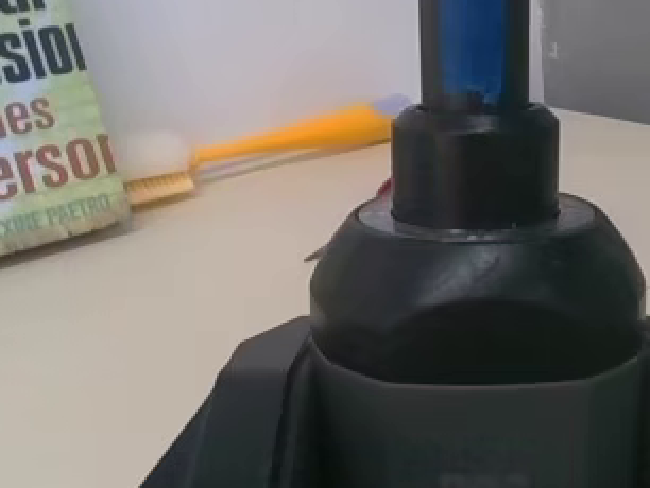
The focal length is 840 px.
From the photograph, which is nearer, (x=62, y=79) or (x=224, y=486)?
(x=224, y=486)

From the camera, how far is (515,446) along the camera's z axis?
0.073 m

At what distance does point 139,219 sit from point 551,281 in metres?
0.563

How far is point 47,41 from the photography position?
23.04 inches

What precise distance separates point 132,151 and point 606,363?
0.591 metres

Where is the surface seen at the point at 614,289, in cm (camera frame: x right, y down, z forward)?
(2.6, 0.4, 7.4)

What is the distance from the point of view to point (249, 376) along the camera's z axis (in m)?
0.079

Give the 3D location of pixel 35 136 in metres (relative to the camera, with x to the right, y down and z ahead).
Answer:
(-0.192, -0.071, 0.577)

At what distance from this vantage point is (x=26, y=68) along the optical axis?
1.902 feet

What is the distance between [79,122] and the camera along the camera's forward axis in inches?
23.14

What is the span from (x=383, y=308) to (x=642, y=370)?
0.026 m

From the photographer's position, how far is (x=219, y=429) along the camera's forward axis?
0.072 meters

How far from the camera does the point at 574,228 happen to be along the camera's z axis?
0.077 metres

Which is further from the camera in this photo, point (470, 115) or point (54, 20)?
point (54, 20)

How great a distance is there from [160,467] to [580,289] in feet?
0.129

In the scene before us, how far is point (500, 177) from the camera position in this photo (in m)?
0.076

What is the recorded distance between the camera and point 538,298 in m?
0.072

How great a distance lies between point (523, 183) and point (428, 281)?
1.3 cm

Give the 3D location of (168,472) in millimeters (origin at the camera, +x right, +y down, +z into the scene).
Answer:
(-13, 19, 71)

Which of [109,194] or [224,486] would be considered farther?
[109,194]
